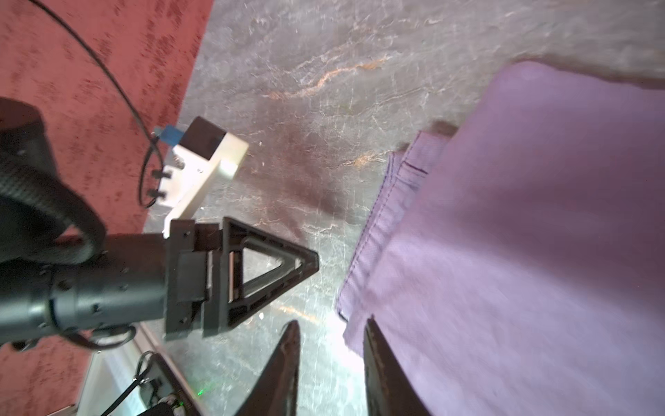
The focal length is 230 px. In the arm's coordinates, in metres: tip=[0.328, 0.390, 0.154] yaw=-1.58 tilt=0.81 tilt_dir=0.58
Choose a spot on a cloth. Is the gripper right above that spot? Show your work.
Cloth: pixel (513, 292)
Where the gripper would land: (395, 296)
Offset right in the picture ≈ 0.074 m
Offset up in the picture ≈ 0.011 m
Picture right, in the arm's axes = (cos(yaw), sin(yaw)) = (cos(-1.58), sin(-1.58)) = (-0.009, -1.000)
Picture up, in the arm's axes = (-sin(yaw), cos(yaw)) = (1.000, -0.009)
Move = offset right * picture right + offset up * picture up = 0.074 * (-0.009, -1.000) + 0.011 * (1.000, -0.009) = (0.010, -0.074) m
New position = tip + move = (0.328, 0.390) + (0.010, -0.074) = (0.338, 0.316) m
Distance to move = sqrt(0.010^2 + (-0.074)^2) = 0.075 m
Lined up (within 0.02 m)? 0.075 >= 0.02, so no
